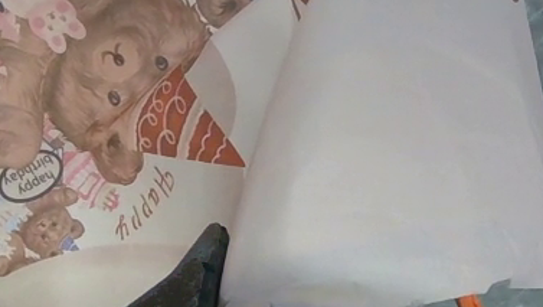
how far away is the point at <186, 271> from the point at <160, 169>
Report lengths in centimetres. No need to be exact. Close to 17 centimetres.
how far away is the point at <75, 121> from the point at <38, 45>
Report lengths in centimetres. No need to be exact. Close to 4 centimetres.
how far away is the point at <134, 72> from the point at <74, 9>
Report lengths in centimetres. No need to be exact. Close to 4 centimetres.
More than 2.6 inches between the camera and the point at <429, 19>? yes
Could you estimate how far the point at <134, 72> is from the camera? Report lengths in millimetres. About 284 millimetres from the camera.
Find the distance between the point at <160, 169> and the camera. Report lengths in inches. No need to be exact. It's roughly 11 inches from the lens.
